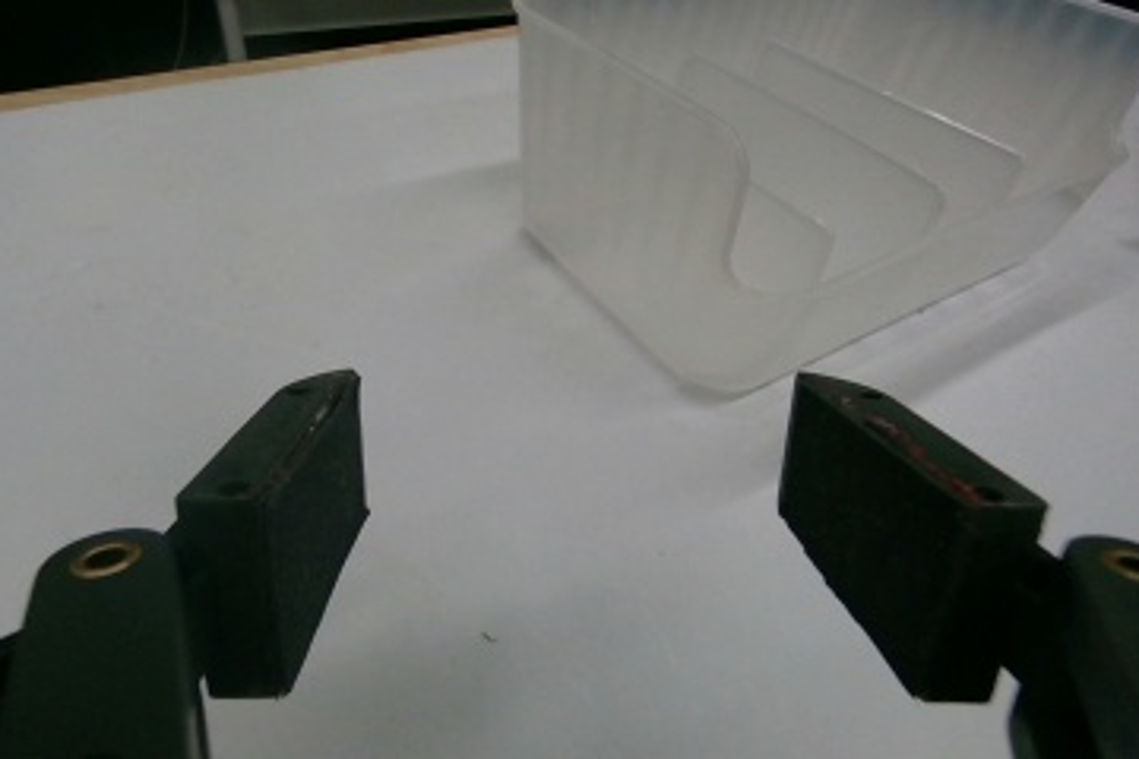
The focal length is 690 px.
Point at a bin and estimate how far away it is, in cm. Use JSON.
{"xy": [817, 175], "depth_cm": 26.0}
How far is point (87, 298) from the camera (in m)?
0.252
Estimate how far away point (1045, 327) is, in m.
0.280
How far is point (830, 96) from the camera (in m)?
0.291
